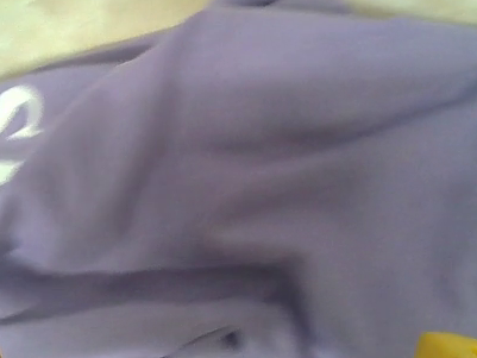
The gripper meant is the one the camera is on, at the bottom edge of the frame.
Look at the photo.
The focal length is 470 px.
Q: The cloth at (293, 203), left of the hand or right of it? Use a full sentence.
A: To line up with the cloth, the gripper must shift right.
